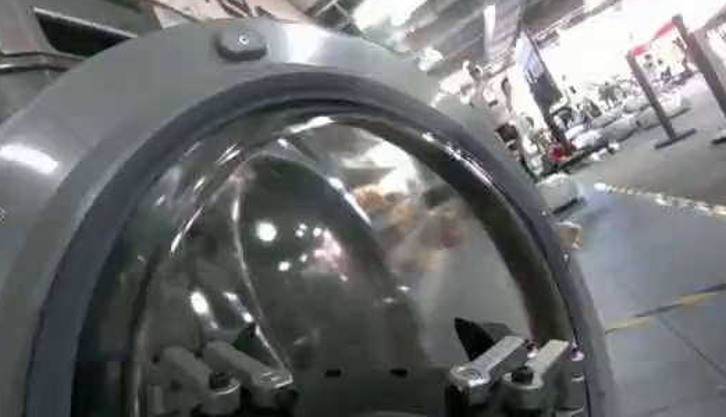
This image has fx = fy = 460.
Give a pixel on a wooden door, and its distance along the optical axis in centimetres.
no wooden door in this image
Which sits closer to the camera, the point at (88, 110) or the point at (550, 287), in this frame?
the point at (88, 110)
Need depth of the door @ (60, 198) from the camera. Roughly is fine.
23 cm
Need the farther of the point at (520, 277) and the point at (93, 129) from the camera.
the point at (520, 277)
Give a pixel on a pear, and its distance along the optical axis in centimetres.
not in the image
